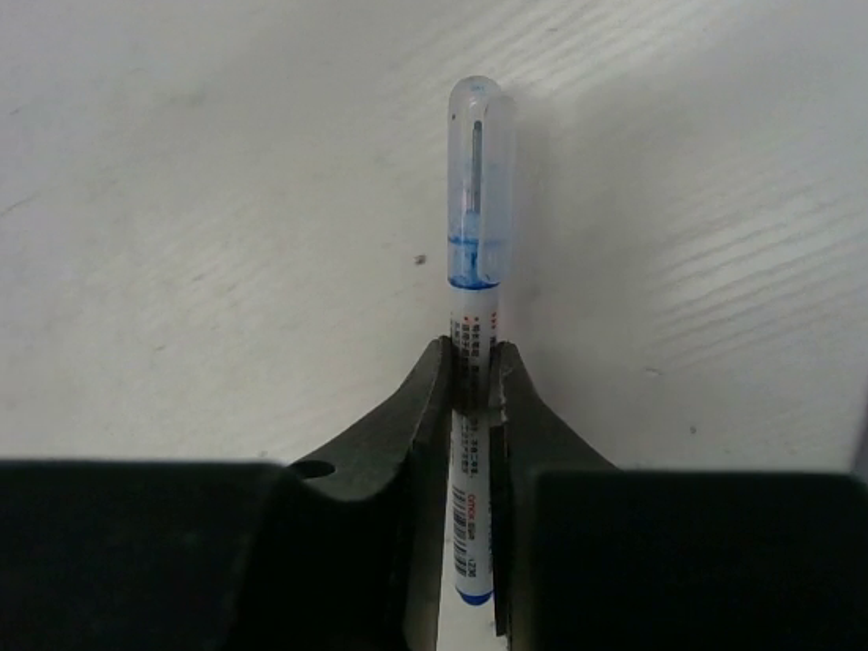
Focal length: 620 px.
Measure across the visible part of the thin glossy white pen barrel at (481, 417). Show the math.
Physical size ≈ 13.5 cm
Edge pixels: (481, 78), (481, 602)
Size in pixels = 602 - 78 = 524 px
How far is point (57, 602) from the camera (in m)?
0.030
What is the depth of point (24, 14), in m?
0.166
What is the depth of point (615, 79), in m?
0.144
